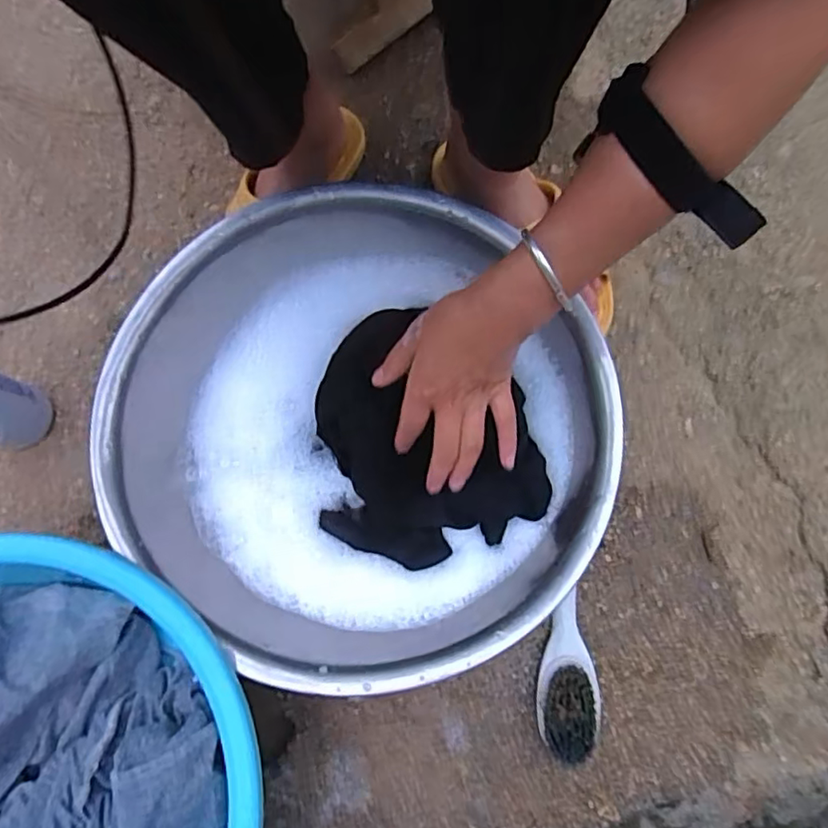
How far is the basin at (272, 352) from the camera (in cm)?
48.6
